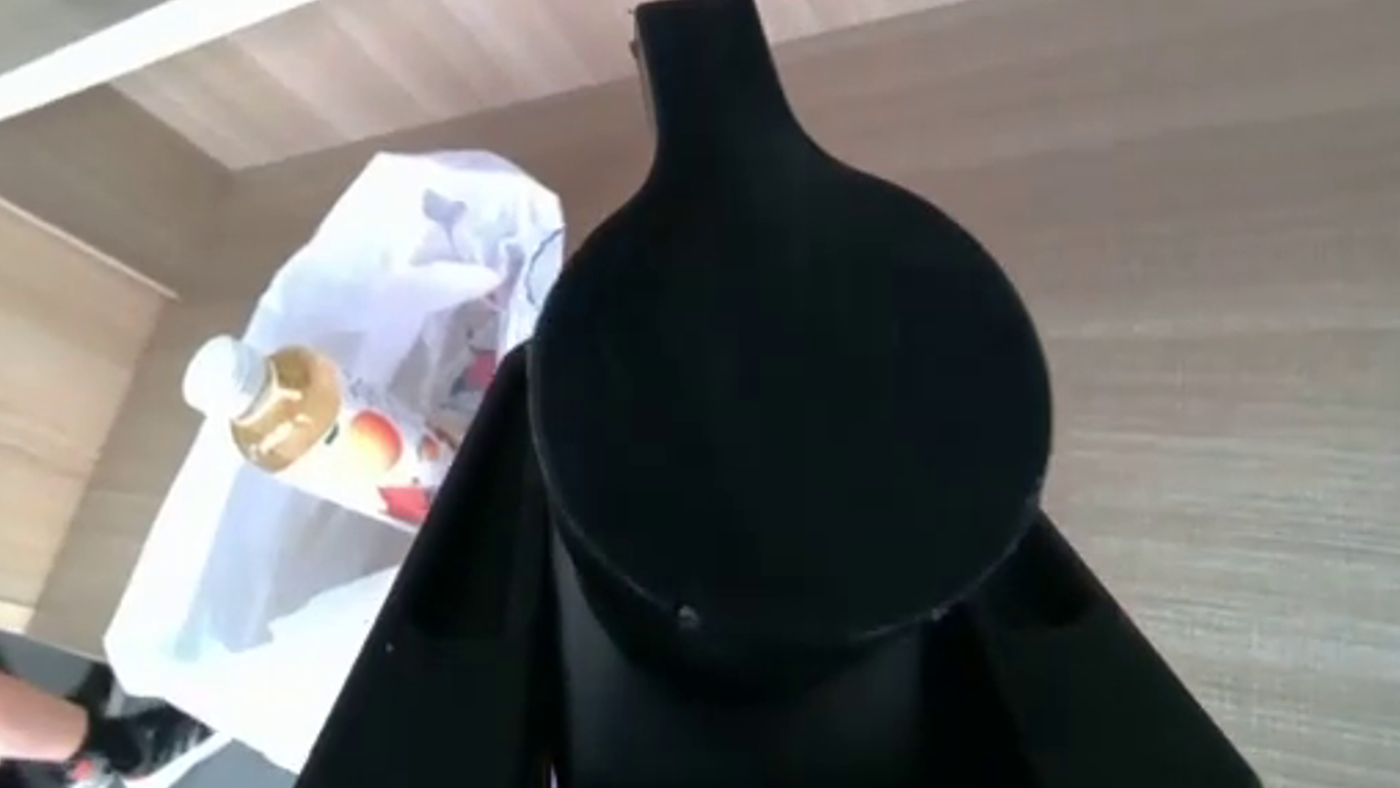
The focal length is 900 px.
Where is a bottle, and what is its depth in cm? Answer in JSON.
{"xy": [326, 433], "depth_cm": 46.3}
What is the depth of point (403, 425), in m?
0.501
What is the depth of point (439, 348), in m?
0.528
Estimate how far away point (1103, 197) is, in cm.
42.8
